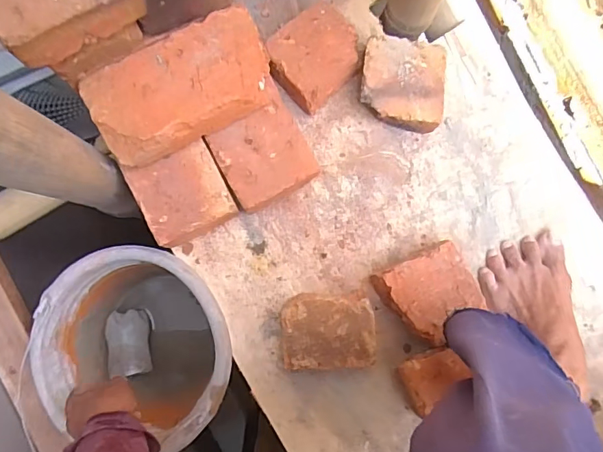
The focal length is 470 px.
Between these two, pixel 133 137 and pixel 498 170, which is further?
pixel 498 170

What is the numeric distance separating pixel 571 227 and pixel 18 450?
684 mm

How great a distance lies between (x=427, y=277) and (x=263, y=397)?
9.22 inches

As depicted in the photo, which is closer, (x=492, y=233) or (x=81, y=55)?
(x=81, y=55)

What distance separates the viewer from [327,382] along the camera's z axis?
21.98 inches

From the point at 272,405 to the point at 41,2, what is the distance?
46.2 centimetres

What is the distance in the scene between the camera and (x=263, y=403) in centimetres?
54.7

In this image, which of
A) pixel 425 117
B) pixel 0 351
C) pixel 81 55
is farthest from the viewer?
pixel 0 351

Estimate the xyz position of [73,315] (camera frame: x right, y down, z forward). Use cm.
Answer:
(-29.9, 11.7, 61.8)

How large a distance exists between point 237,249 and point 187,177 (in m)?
0.105

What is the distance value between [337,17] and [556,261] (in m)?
0.380

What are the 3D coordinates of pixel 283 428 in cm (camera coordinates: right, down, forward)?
(-2.1, 23.5, 54.6)

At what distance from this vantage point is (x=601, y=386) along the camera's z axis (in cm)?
56.2

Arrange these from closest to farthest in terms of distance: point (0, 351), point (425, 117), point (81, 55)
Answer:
point (81, 55) → point (425, 117) → point (0, 351)

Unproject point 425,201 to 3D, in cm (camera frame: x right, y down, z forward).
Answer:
(15.2, -3.1, 57.6)

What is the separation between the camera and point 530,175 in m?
0.571

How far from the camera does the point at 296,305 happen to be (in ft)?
1.687

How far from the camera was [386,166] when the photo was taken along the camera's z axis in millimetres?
577

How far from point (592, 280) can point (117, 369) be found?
62.0 centimetres

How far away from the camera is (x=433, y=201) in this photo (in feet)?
1.891

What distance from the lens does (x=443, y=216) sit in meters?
0.575

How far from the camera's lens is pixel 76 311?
2.030 ft

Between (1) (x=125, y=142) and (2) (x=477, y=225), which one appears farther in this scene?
(2) (x=477, y=225)
